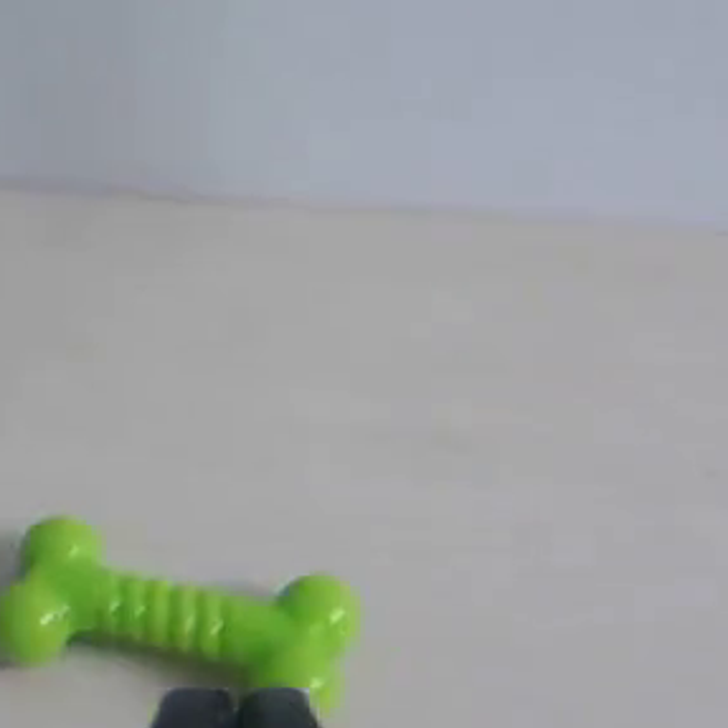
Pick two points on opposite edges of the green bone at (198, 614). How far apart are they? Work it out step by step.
True size ~ 12.9 cm
Edge pixels: (9, 586), (353, 638)
Size in the image = sqrt((353 - 9)**2 + (638 - 586)**2) = 348 px
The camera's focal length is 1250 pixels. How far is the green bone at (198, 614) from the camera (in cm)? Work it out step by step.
Distance = focal length * true size / size in the image = 1250 * 12.9 / 348 = 46.3 cm
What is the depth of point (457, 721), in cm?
45.2
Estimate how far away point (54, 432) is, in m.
0.548
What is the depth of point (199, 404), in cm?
55.4
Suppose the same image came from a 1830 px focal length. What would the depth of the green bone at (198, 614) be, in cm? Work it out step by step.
Distance = focal length * true size / size in the image = 1830 * 12.9 / 348 = 67.8 cm
